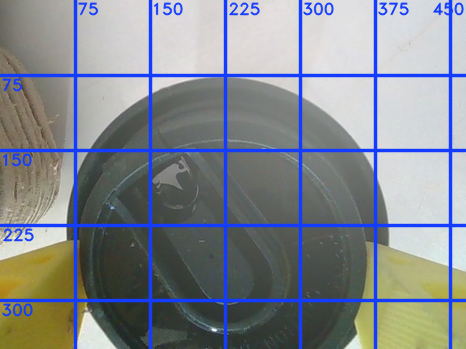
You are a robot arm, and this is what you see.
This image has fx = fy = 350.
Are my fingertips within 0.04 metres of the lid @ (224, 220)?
yes
